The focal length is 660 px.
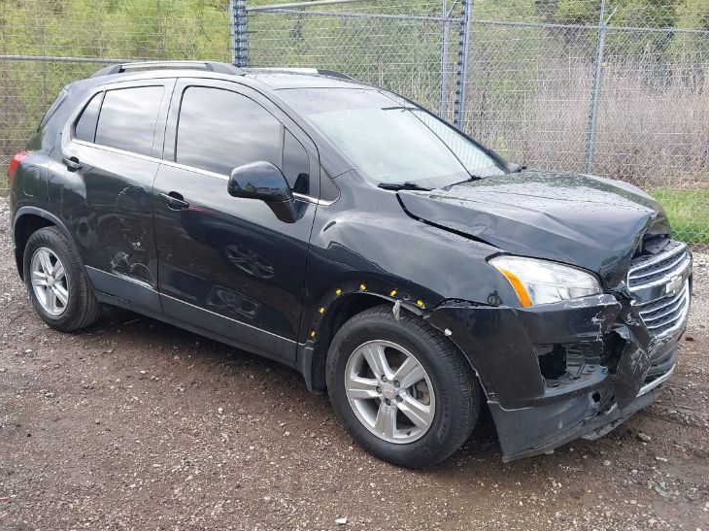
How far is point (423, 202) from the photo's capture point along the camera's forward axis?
305cm

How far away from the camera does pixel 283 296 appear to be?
3.33 m

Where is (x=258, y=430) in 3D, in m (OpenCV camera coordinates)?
(-0.51, 0.88, 3.47)

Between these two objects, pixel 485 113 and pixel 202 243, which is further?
pixel 485 113

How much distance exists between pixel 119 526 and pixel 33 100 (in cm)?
1092

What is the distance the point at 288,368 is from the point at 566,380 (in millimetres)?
1962

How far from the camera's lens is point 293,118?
135 inches

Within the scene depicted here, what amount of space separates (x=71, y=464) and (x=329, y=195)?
5.92ft

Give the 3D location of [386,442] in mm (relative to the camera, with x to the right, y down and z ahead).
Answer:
(149, 837, 3114)

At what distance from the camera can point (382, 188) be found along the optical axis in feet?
10.4

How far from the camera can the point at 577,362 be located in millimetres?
2784

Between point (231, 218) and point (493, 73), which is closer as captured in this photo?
point (231, 218)

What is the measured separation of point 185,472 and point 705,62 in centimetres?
1001

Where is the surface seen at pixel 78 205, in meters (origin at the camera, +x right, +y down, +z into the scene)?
(-1.80, -0.39, 4.23)

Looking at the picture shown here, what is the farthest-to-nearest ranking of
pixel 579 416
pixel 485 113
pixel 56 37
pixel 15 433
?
1. pixel 56 37
2. pixel 485 113
3. pixel 15 433
4. pixel 579 416

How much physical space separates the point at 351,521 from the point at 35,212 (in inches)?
125

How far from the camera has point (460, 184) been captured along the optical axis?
3509 mm

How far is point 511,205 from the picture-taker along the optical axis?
10.1 ft

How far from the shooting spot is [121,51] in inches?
502

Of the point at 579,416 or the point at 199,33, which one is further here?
the point at 199,33

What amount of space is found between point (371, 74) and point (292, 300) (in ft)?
28.5

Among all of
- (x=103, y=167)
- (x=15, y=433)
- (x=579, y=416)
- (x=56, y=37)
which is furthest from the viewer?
(x=56, y=37)

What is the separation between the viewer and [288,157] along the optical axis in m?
3.40
